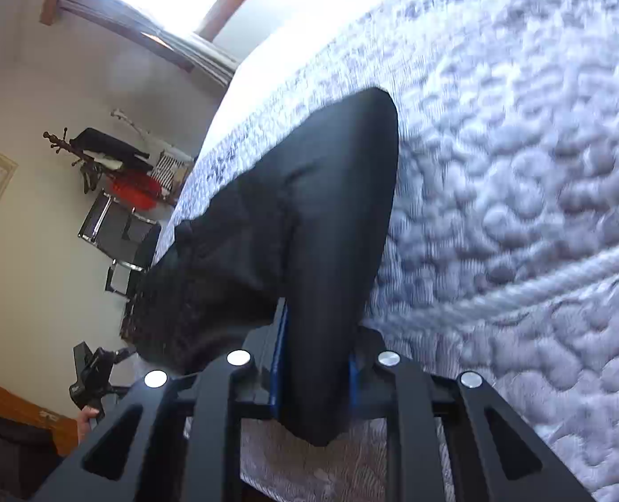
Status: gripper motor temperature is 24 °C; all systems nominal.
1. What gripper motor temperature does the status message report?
24 °C
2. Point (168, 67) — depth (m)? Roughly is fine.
1.8 m
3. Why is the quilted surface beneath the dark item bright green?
The quilted surface is not bright green; it is a pale greyish lavender.
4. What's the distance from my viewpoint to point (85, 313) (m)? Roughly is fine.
1.6 m
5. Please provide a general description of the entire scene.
The view is tilted and shows a gripper in the foreground closing on a dark item that lies across a quilted surface. In the background there are pale walls, a bright window, and assorted furniture and belongings. At the lower left, part of a hand is visible beside another black device.
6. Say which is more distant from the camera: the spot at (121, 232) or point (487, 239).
the spot at (121, 232)
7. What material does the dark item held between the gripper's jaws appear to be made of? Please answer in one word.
Fabric
